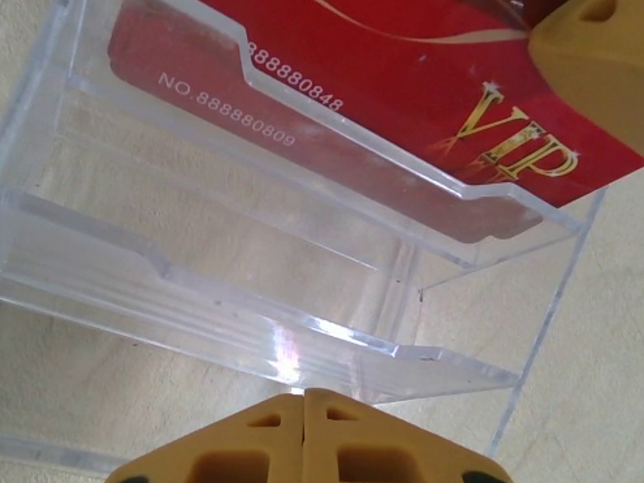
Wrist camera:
1. i need the depth for the spot at pixel (281, 357)
About 13.1 centimetres
2. what depth is the spot at pixel (514, 96) at
About 8.0 centimetres
3. Of the spot at pixel (177, 126) and the spot at pixel (487, 123), which sits deeper in the scene?
The spot at pixel (177, 126)
4. Estimate the camera's range to the spot at pixel (548, 382).
About 18.5 centimetres
